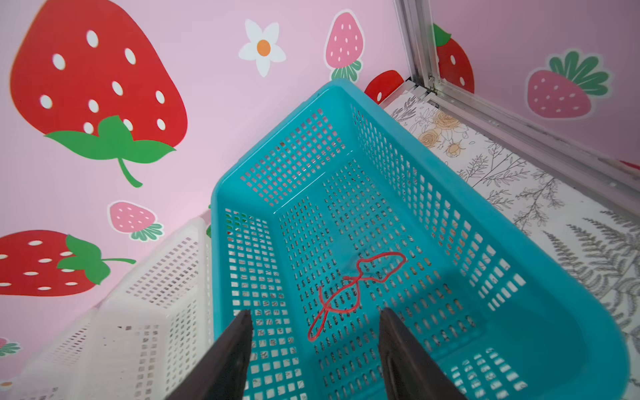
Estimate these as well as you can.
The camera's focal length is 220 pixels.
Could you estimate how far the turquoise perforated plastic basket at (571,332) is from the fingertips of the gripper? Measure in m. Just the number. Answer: 0.134
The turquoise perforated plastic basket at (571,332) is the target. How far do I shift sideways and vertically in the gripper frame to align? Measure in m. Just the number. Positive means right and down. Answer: 0.132, 0.024
